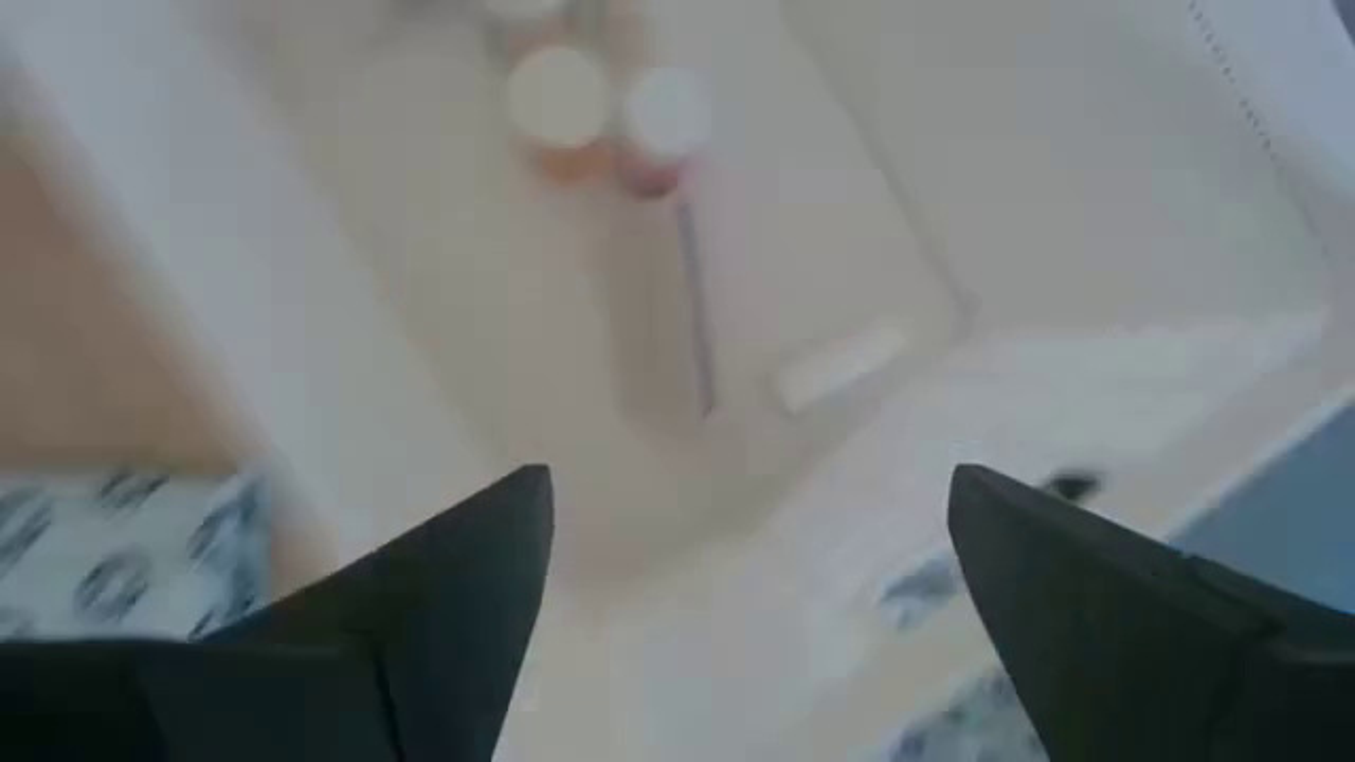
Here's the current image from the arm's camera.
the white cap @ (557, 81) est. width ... 5 cm
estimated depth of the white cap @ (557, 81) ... 32 cm
